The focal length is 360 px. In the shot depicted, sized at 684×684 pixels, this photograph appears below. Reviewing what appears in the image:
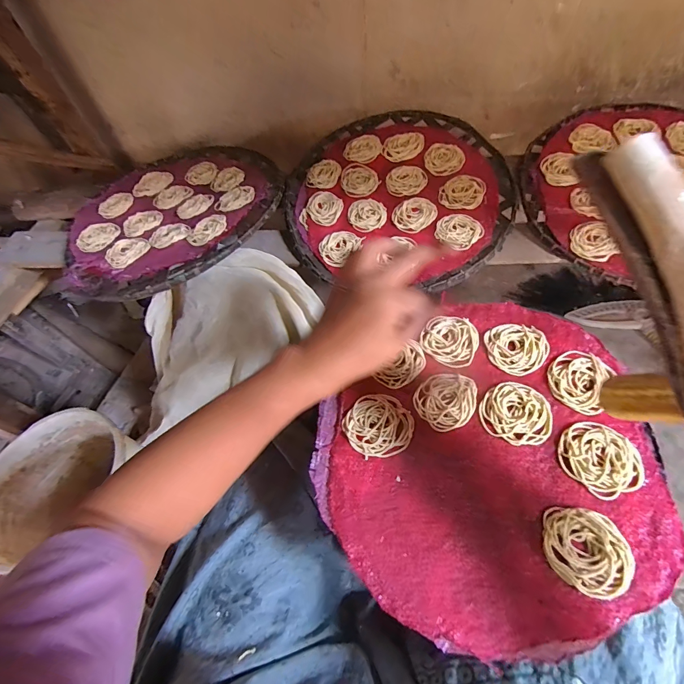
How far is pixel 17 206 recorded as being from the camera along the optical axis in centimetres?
78.5

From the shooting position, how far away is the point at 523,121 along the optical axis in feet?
2.66

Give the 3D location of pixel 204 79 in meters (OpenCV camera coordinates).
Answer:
(-0.329, -0.630, 0.857)

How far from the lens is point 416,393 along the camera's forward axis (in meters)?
0.41

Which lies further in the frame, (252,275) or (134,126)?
(134,126)

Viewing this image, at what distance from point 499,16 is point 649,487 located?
83.1 centimetres

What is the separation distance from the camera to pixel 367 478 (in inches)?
14.07

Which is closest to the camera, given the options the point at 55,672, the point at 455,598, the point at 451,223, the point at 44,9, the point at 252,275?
the point at 55,672

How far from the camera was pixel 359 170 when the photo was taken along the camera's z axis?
0.67 m

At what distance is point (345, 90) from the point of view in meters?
0.81

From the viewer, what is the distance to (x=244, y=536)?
0.44 m

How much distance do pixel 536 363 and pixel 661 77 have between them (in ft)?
2.44

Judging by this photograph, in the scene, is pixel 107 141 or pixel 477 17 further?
pixel 107 141

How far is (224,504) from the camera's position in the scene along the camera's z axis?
1.546ft

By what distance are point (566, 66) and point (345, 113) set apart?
1.530 feet

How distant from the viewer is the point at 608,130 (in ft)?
2.04

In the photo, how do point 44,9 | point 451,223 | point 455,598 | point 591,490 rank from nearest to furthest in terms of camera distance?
1. point 455,598
2. point 591,490
3. point 451,223
4. point 44,9

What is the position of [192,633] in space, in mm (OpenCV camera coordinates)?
(-167, 327, 399)

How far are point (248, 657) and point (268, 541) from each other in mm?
106

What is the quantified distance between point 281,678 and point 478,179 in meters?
0.74

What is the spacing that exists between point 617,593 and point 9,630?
16.08 inches

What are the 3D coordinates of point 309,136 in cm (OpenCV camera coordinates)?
(-8.2, -51.6, 89.6)

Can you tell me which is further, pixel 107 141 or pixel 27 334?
pixel 107 141
